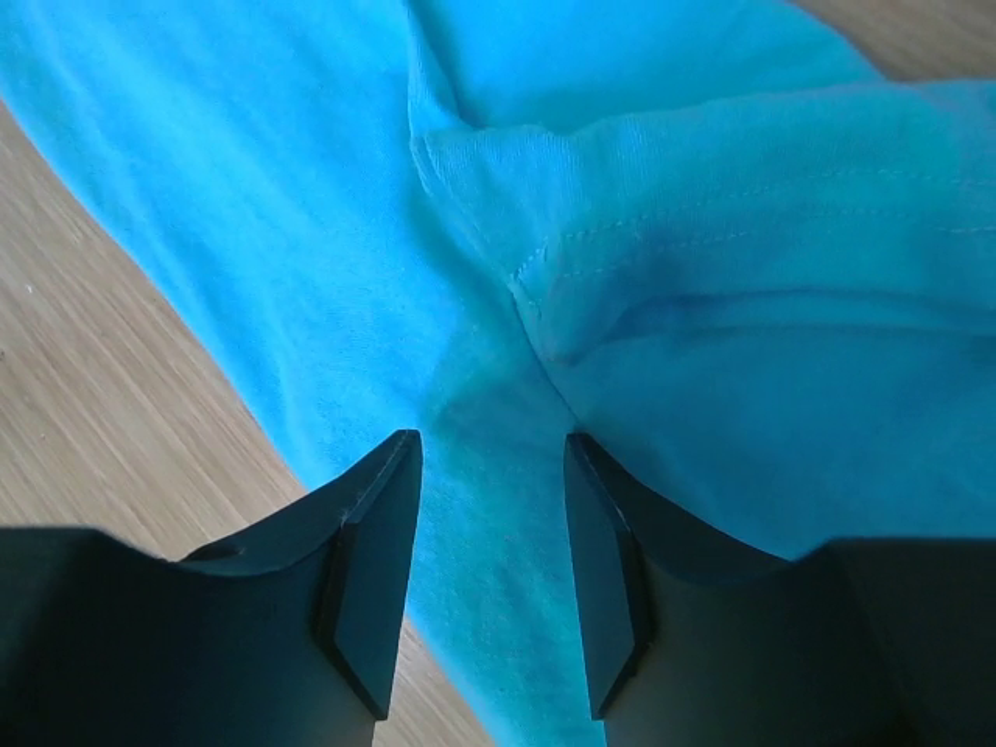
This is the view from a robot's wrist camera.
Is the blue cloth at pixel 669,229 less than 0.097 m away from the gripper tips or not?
yes

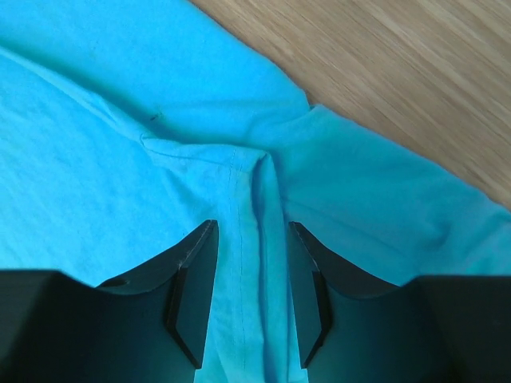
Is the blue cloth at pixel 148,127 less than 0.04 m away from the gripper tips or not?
no

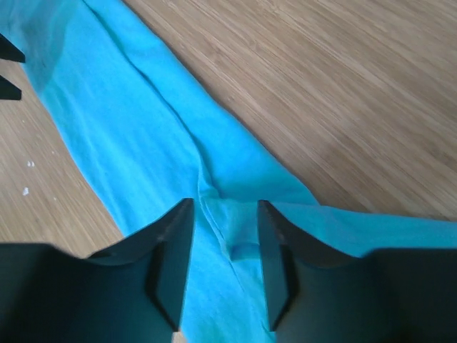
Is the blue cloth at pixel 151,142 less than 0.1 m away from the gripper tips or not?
no

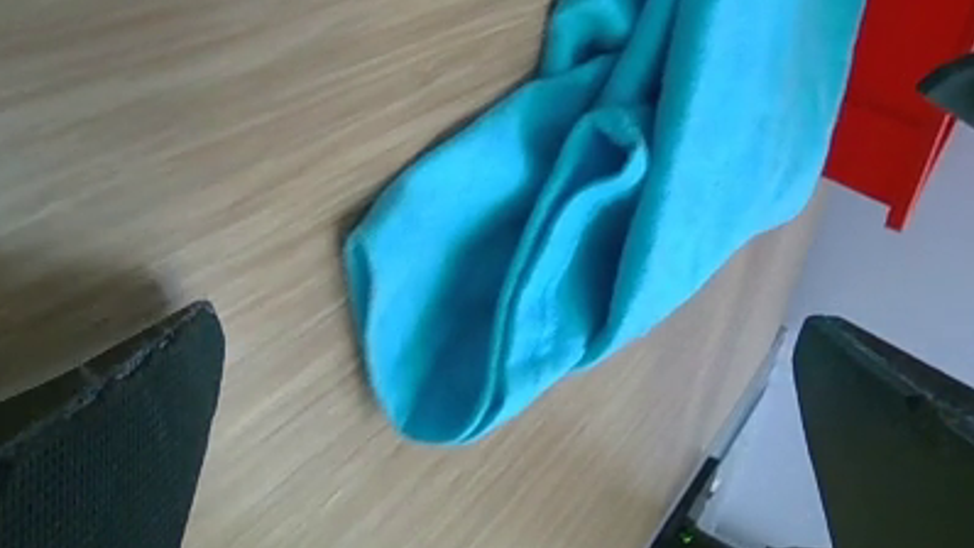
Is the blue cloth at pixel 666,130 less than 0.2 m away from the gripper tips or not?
yes

